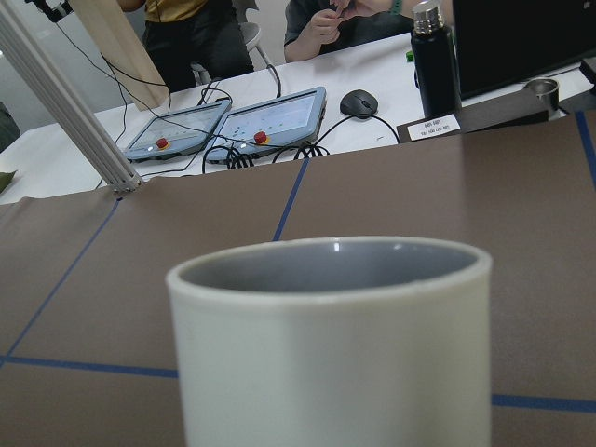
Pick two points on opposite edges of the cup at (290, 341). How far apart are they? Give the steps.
True size ≈ 8.6 cm
Endpoints: (175, 341), (489, 341)
Size in the image = 489 - 175 = 314 px
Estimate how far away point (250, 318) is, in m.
0.097
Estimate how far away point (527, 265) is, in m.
0.447
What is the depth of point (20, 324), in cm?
69.1
